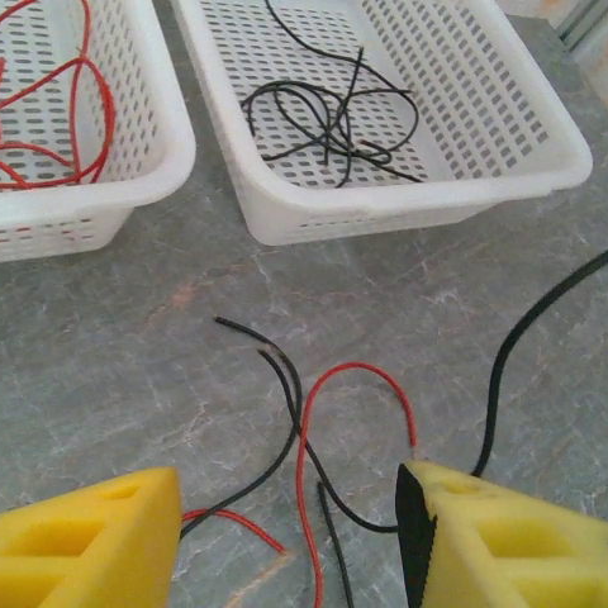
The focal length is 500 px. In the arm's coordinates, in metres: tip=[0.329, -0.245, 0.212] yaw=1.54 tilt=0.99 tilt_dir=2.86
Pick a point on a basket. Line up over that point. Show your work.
Basket: pixel (498, 138)
Spot straight below the gripper: (160, 542)
Offset right in the image ≈ 0.225 m
Offset up in the image ≈ 0.290 m
Image right, in the arm's axes = (cos(yaw), sin(yaw)) = (cos(1.54), sin(1.54)) = (0.031, 1.000)
Image up, in the arm's axes = (-sin(yaw), cos(yaw)) = (-1.000, 0.031)
Move = offset right × image right + offset up × image up = 0.225 × (0.031, 1.000) + 0.290 × (-1.000, 0.031) = (-0.283, 0.234) m
Target = tip + move = (0.329, -0.245) + (-0.283, 0.234) = (0.046, -0.011) m
Length of the move = √((-0.283)² + 0.234²) = 0.367 m
Lined up to begin with (within 0.02 m)? 0.367 ≥ 0.02, so no
